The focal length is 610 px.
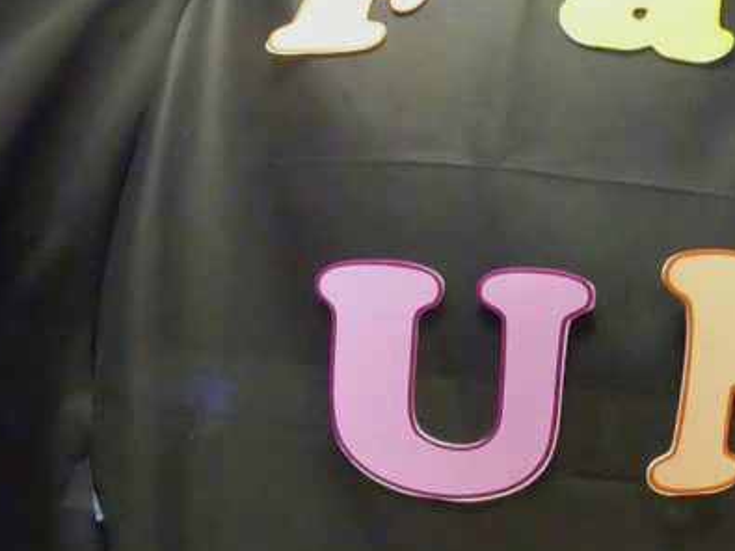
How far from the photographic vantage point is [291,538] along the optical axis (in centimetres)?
66.5

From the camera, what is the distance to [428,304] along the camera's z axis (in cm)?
64.1

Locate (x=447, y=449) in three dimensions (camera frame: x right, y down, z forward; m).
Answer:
(0.083, 0.216, 0.623)

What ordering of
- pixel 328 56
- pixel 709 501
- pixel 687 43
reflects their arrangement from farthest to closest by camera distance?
pixel 328 56
pixel 687 43
pixel 709 501

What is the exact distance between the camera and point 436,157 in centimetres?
66.6

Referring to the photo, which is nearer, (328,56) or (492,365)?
(492,365)

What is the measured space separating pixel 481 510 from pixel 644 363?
261mm

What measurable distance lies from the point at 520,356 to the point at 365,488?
249 millimetres

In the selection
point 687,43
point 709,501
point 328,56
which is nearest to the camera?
point 709,501

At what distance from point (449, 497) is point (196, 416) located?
33.3cm

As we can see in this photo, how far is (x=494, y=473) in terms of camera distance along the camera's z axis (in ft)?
1.99

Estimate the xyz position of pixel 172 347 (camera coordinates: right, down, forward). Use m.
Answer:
(-0.253, 0.093, 0.728)

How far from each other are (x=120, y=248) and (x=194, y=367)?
0.22 meters

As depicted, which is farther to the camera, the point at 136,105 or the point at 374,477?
the point at 136,105

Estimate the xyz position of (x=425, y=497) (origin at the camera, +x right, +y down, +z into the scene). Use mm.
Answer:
(56, 281, 623)

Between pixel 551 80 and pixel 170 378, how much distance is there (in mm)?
614

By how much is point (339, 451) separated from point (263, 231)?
30.4 centimetres

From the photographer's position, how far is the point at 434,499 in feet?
2.03

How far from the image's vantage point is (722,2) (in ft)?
1.98

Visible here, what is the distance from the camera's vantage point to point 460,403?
2.054 ft

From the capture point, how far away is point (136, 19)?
2.498ft

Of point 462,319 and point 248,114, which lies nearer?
point 462,319

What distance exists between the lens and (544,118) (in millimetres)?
638
